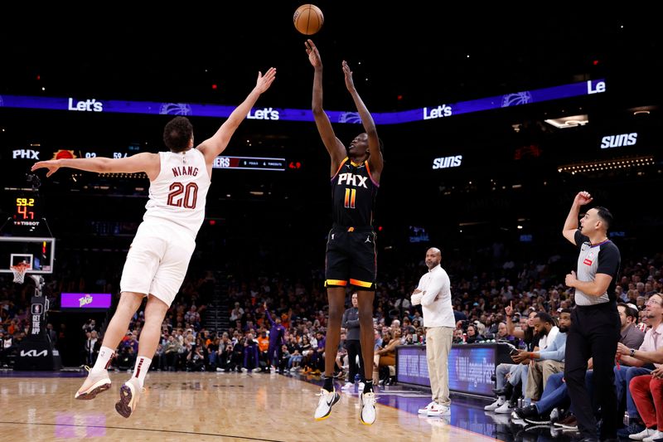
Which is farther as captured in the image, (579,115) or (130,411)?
(579,115)

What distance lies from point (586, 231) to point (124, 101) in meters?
27.2

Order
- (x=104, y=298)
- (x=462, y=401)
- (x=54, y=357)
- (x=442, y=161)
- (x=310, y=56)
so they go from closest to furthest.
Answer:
(x=310, y=56), (x=462, y=401), (x=54, y=357), (x=104, y=298), (x=442, y=161)

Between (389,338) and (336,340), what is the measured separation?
10.2 meters

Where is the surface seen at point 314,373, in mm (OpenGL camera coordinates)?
(-531, -4766, -20469)

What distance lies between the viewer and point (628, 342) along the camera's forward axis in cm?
785

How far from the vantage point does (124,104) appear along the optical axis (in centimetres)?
2998

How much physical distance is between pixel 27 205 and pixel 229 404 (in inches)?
480

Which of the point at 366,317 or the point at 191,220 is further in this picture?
the point at 366,317

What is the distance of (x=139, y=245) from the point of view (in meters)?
4.68

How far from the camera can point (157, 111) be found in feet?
99.0

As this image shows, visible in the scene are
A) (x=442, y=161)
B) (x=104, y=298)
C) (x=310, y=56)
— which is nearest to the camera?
(x=310, y=56)

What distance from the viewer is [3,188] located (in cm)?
2986

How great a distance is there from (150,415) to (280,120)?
2420 cm

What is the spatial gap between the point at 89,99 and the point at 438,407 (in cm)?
2598

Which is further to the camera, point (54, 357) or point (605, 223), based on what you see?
point (54, 357)

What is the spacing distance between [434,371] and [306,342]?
1371 centimetres

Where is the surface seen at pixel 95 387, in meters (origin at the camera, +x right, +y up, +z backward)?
(-1.58, -1.12, -4.39)

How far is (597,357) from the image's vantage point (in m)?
5.96

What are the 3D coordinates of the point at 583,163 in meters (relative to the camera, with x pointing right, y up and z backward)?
(10.27, 2.33, -26.64)

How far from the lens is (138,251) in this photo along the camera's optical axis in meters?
4.68

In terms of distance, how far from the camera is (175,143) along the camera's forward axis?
497 cm

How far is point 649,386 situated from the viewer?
6.56m
